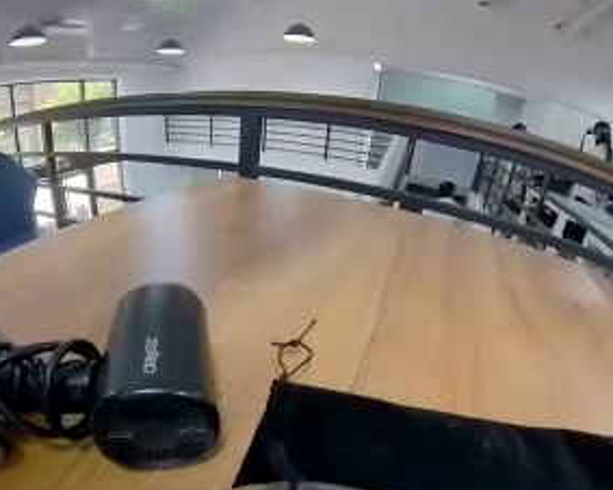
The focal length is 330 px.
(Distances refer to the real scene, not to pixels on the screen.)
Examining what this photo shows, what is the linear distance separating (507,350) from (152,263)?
1.411 feet

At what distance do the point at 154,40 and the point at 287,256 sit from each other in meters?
7.253

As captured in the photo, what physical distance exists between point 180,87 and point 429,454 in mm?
7771

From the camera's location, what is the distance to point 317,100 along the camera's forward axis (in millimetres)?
899

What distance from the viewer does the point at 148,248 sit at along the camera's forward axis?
17.17 inches

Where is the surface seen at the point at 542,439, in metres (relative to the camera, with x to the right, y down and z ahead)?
(0.175, 0.131, 0.179)

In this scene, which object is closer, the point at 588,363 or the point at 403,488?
the point at 403,488

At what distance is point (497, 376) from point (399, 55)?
647.5cm

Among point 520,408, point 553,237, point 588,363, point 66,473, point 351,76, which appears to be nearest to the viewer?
point 66,473

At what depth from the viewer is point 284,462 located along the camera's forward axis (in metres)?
0.159

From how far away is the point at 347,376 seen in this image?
247mm

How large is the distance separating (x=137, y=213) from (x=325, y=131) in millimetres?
6394

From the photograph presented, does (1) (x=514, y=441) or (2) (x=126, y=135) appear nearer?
(1) (x=514, y=441)

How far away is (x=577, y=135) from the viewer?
4797 millimetres

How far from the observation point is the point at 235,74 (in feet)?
20.769

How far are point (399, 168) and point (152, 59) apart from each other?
16.802 ft

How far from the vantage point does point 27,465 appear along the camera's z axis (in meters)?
0.133

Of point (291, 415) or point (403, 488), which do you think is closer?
point (403, 488)

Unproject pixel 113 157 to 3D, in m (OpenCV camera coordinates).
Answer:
(-0.807, -0.401, 1.290)

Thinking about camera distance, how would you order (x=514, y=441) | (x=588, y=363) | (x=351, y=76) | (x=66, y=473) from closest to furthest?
(x=66, y=473) < (x=514, y=441) < (x=588, y=363) < (x=351, y=76)

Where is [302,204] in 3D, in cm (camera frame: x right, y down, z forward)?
(-0.9, -8.6, 70.9)

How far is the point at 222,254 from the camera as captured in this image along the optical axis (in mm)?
435

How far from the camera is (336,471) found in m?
0.155
